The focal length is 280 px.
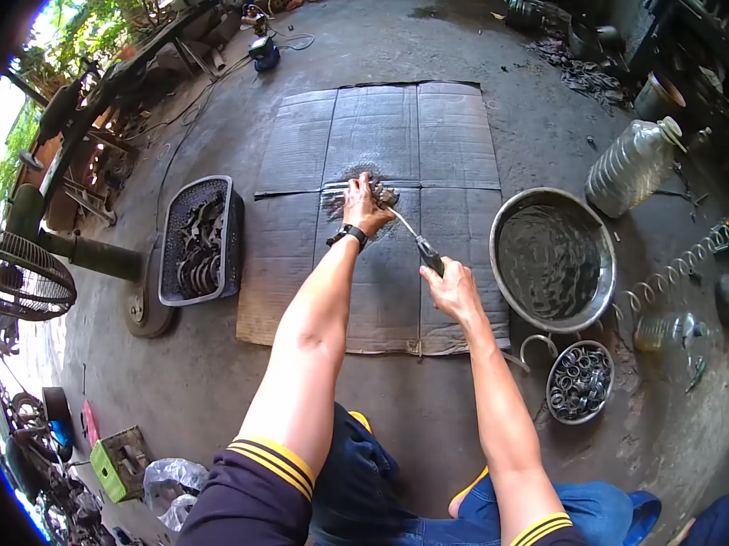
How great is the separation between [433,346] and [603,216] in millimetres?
574

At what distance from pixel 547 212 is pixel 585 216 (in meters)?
0.108

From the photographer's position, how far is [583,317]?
1.528ft

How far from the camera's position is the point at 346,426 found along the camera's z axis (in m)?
0.258

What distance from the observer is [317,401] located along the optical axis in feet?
0.717

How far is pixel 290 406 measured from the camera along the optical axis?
202 millimetres

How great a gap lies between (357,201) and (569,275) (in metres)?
0.489

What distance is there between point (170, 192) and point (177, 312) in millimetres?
443

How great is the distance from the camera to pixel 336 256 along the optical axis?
398mm

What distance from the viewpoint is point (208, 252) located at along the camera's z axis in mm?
705

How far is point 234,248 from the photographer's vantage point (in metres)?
0.651

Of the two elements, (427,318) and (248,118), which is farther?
(248,118)

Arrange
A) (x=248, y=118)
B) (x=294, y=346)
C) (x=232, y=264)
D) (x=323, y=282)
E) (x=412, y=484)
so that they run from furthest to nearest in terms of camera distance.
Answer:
(x=248, y=118) → (x=232, y=264) → (x=412, y=484) → (x=323, y=282) → (x=294, y=346)

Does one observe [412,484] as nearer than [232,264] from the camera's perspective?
Yes

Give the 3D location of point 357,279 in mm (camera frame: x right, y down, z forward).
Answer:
(-15, 15, 619)

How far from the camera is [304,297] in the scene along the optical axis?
1.023 feet

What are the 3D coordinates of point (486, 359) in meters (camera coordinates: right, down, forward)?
(0.160, 0.116, 0.333)

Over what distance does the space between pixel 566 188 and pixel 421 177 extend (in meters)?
0.399

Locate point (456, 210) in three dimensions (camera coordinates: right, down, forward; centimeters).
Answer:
(21.2, -14.6, 61.4)

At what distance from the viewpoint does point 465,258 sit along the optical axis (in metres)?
0.589

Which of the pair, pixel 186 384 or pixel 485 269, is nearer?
pixel 485 269

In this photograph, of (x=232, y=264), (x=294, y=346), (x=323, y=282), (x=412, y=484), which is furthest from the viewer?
(x=232, y=264)

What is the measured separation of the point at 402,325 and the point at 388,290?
0.267ft
